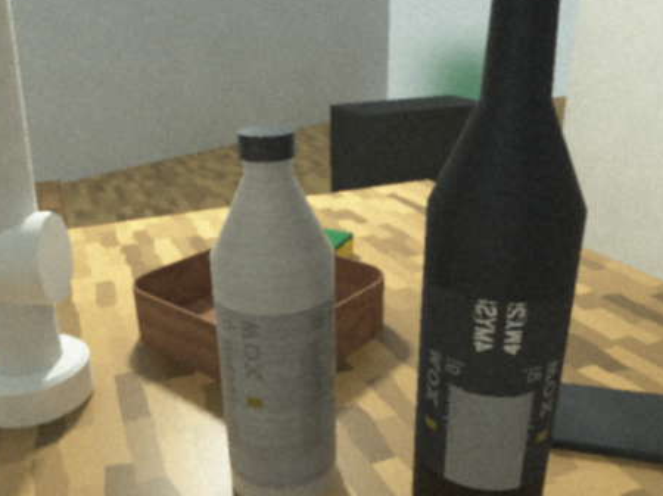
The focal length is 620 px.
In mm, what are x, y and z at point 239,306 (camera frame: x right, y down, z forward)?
(-48, 31, 323)

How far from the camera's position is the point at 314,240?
1.069 feet

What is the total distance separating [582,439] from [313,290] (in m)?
0.23

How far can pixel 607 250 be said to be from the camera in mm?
1872

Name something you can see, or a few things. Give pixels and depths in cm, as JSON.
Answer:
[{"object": "bottle", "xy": [276, 330], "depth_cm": 32.3}]

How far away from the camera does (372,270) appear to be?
58.4 cm

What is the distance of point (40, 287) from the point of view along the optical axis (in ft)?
1.35

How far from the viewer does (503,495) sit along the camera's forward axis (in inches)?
12.93

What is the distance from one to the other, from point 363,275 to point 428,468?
268 mm

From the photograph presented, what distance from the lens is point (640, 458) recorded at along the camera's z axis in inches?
15.88

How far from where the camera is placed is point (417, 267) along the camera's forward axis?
2.346 ft

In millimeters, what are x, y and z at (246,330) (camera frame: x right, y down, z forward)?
(-45, 44, 326)

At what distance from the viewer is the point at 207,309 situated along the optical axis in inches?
24.07
